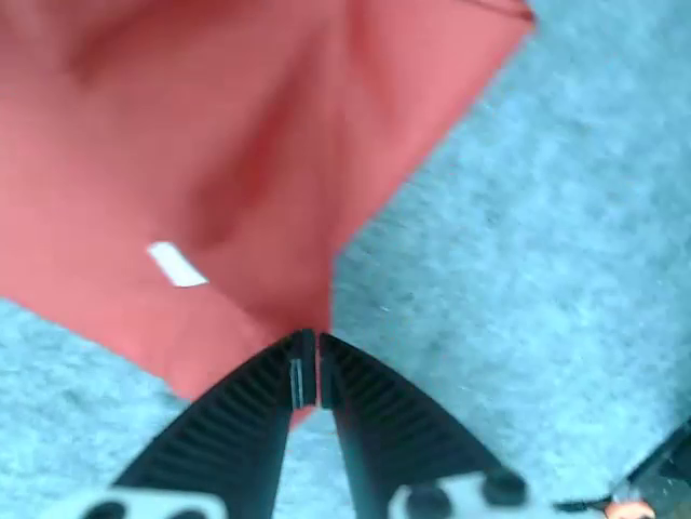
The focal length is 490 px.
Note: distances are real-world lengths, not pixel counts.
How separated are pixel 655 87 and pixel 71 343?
210mm

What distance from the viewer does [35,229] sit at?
0.146 metres

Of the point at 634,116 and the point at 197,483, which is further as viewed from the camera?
the point at 634,116

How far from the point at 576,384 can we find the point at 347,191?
132 mm

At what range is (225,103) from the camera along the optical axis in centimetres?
12.7

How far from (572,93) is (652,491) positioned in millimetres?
207

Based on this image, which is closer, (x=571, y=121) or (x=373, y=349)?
(x=571, y=121)

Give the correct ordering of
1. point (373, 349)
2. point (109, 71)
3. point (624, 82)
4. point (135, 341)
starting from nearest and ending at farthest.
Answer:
1. point (109, 71)
2. point (624, 82)
3. point (135, 341)
4. point (373, 349)

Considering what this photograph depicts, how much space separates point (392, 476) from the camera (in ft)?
0.271

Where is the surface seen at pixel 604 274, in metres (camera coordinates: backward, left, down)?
(-0.176, -0.094, 0.005)

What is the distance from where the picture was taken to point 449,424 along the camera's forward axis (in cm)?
9.2

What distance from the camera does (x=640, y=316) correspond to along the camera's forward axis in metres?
0.187

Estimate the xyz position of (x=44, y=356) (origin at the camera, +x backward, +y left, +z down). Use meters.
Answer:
(-0.179, 0.109, 0.035)

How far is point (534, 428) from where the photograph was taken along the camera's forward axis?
0.704 ft

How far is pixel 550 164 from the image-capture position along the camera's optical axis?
15.5 centimetres

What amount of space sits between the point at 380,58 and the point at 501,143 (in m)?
0.047

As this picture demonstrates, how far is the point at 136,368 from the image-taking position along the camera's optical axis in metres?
0.184

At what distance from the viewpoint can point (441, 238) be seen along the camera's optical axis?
16.5 cm

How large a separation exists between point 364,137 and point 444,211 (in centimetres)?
4.0

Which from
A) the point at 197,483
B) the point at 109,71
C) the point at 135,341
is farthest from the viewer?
the point at 135,341

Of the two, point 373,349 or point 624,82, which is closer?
point 624,82

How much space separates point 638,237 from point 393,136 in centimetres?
9.7

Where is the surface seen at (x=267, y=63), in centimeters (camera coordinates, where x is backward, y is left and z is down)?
(-12.5, 1.9, -5.0)
